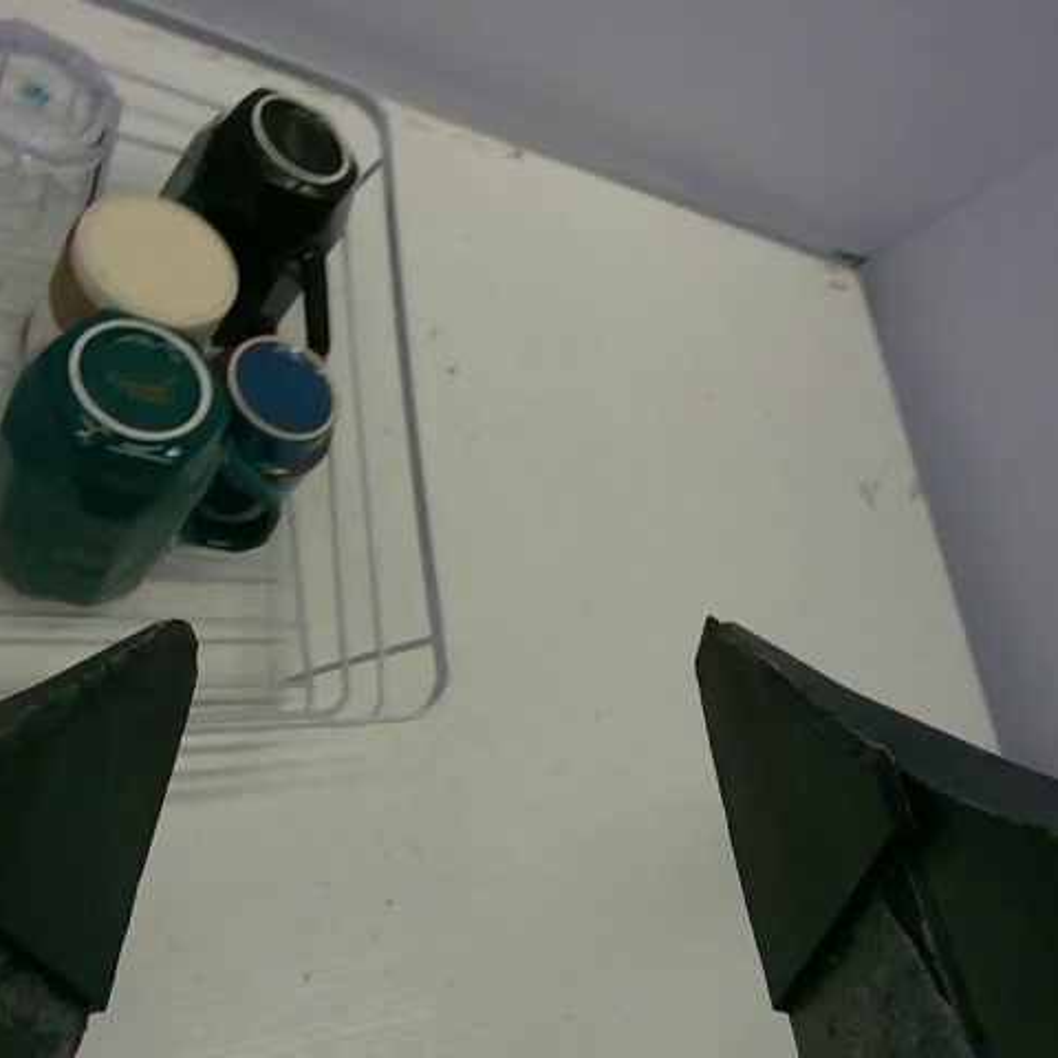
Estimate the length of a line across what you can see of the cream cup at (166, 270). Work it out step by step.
Real span: about 7.1 cm
Endpoints: (52, 276), (235, 267)
Apparent span = sqrt((235 - 52)^2 + (276 - 267)^2) = 183 px
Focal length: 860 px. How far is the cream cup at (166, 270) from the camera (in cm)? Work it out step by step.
Distance = focal length * real span / apparent span = 860 * 7.1 / 183 = 33.4 cm
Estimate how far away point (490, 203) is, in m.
0.622
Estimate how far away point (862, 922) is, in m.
0.081
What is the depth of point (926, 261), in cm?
89.5
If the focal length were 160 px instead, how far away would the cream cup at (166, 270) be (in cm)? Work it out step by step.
Distance = focal length * real span / apparent span = 160 * 7.1 / 183 = 6.2 cm
